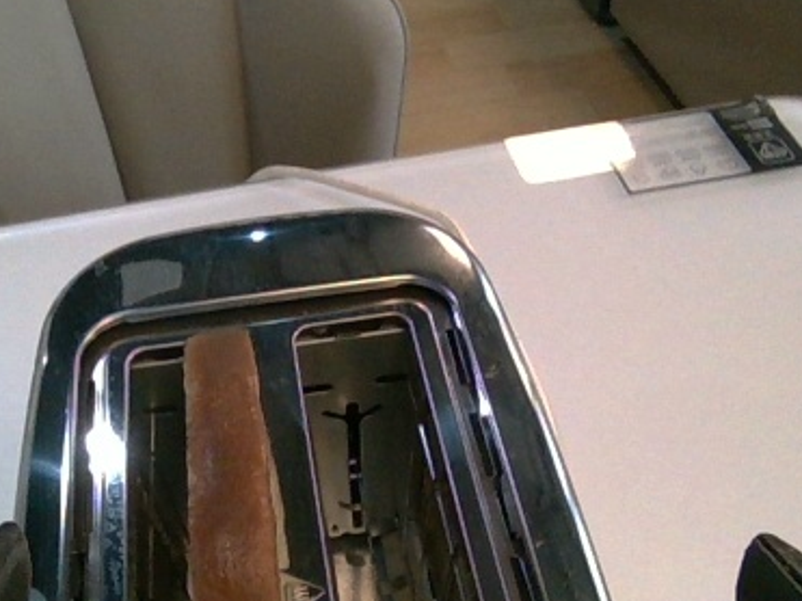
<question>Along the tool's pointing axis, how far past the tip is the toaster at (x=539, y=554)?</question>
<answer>9.1cm</answer>
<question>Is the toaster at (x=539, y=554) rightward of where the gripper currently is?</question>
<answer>yes</answer>
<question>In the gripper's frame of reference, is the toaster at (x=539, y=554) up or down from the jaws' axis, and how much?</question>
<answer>8.3cm down</answer>
